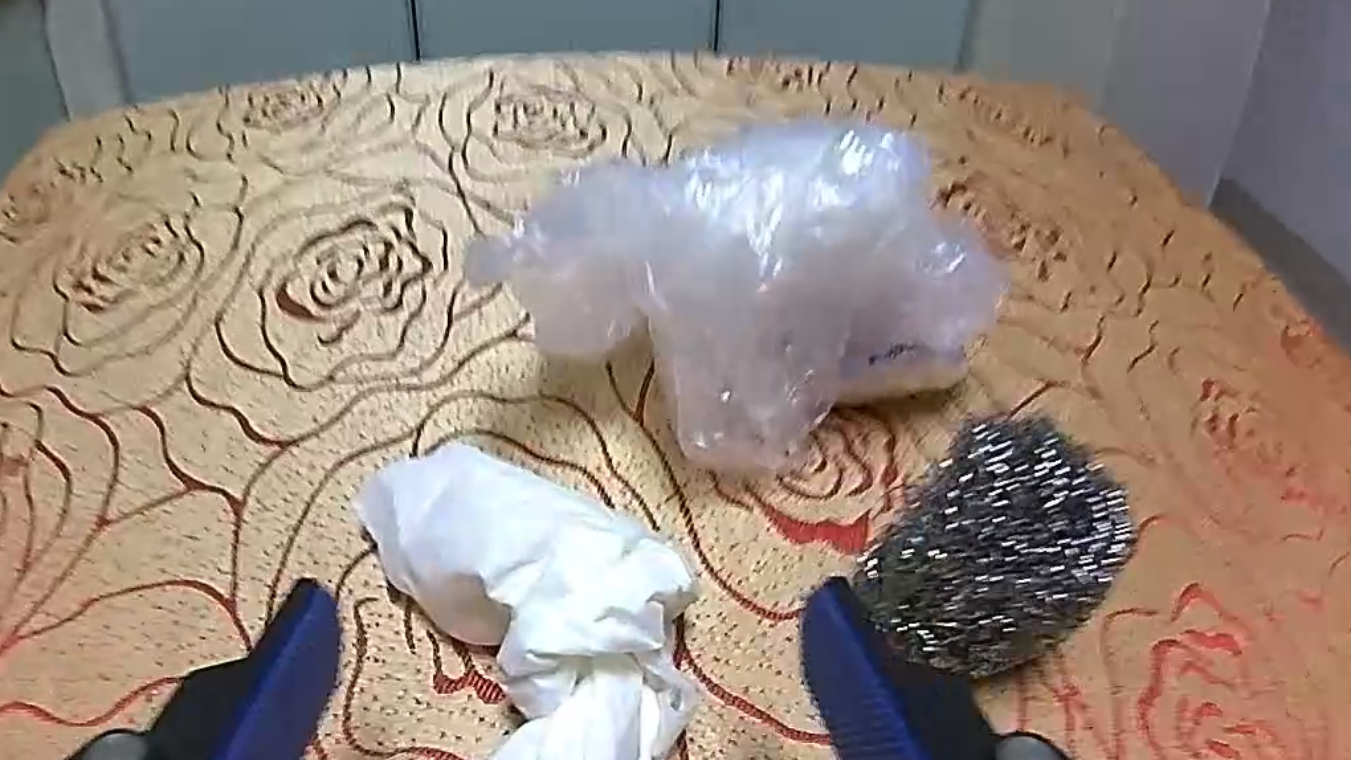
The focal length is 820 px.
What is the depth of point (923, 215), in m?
0.174
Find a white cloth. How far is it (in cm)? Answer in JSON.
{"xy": [517, 564], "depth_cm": 14.5}
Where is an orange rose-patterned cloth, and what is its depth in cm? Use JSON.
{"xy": [127, 409], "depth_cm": 22.7}
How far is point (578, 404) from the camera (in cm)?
22.6
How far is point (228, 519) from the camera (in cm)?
19.6
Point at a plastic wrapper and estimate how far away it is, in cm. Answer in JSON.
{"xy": [790, 266], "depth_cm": 16.8}
